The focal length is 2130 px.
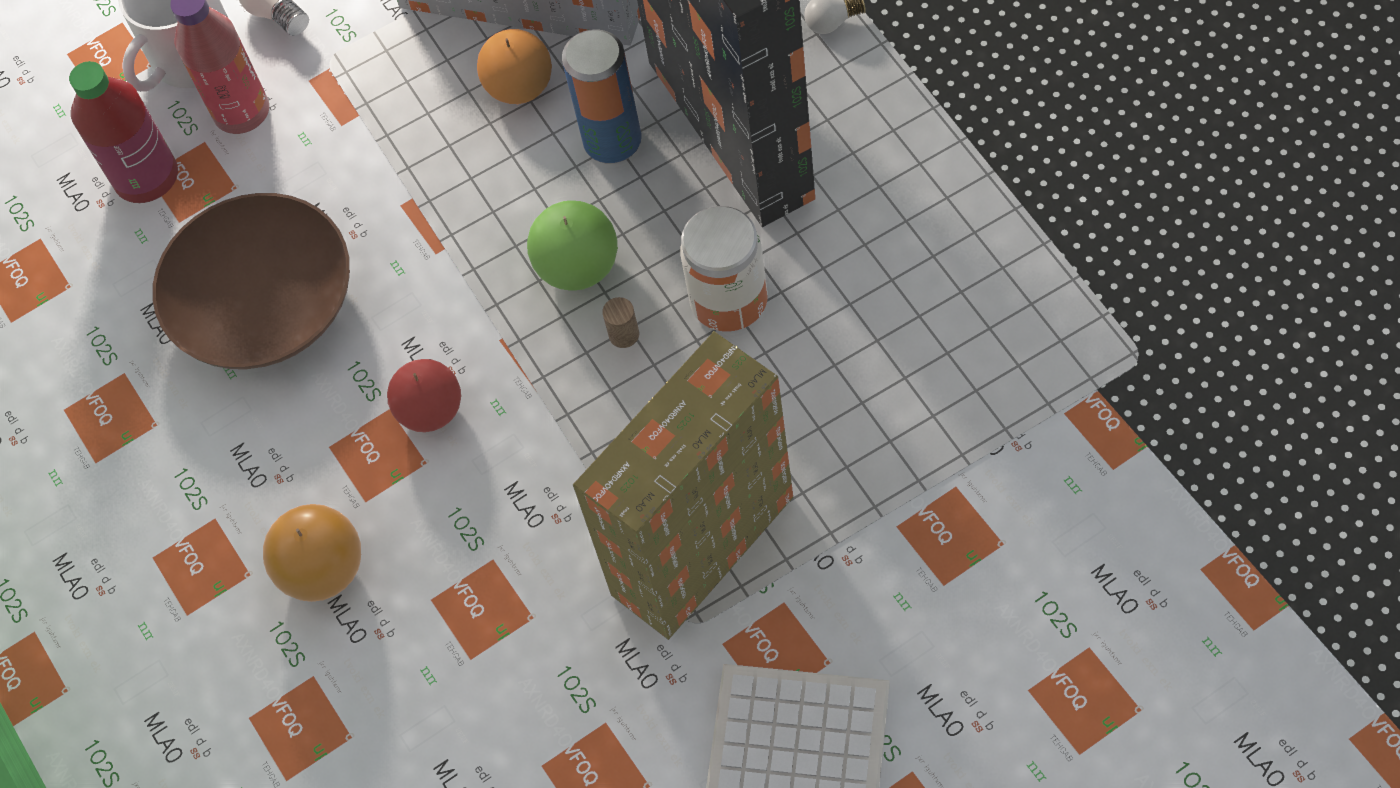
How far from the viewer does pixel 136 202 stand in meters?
1.93

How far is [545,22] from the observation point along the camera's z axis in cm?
195.5

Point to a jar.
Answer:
(723,268)

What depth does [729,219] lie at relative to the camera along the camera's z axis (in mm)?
1736

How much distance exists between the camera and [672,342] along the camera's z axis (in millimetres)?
1809

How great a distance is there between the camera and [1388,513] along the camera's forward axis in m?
2.67

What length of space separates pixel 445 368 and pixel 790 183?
33.3cm

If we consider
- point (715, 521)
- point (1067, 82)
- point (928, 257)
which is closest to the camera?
point (715, 521)

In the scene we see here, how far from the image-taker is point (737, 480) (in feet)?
5.25

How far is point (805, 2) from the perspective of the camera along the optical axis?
1958 mm

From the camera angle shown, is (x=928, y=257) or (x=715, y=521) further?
(x=928, y=257)

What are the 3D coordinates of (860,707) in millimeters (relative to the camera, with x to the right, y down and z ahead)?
(123, 240, 1633)

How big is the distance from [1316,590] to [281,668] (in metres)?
1.44

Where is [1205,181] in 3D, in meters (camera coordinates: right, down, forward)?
(0.691, -0.291, 2.912)

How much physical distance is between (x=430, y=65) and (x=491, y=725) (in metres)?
0.64

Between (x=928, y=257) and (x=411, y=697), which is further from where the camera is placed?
(x=928, y=257)

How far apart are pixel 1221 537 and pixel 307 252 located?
81.7 cm

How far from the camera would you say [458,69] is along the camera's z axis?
1.96 metres
